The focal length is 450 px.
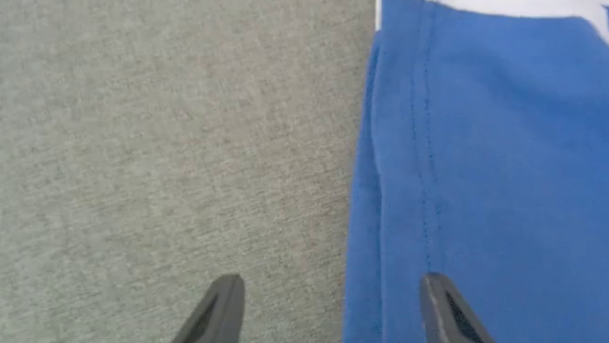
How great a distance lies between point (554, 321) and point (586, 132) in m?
0.072

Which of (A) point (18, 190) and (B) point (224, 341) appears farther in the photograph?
(A) point (18, 190)

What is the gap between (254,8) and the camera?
19.1cm

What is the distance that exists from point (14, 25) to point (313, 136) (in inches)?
4.96

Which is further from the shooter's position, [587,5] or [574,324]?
[587,5]

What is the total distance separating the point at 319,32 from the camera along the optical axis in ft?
0.606

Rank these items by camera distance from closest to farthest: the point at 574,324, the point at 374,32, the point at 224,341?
the point at 224,341 → the point at 574,324 → the point at 374,32

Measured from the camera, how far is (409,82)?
0.164 metres

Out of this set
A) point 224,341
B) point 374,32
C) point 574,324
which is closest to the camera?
point 224,341

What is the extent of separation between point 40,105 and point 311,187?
0.102 m

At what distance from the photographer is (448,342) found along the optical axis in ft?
0.259

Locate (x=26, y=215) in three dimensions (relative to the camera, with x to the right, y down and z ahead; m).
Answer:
(-0.091, 0.015, 0.156)

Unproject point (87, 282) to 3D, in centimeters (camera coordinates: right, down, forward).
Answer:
(-6.8, 3.5, 14.6)

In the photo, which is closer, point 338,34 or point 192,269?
point 192,269

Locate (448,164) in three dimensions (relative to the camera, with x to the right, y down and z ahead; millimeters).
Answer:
(48, -2, 151)

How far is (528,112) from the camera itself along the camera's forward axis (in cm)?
16.1

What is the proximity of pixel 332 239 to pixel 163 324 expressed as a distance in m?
0.058

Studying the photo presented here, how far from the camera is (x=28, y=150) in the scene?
6.54 inches

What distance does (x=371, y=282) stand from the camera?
0.133m

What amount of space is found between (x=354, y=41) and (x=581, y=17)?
8.8 cm

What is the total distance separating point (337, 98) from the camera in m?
0.171

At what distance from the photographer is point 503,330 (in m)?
0.122

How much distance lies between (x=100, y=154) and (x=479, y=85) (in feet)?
0.444
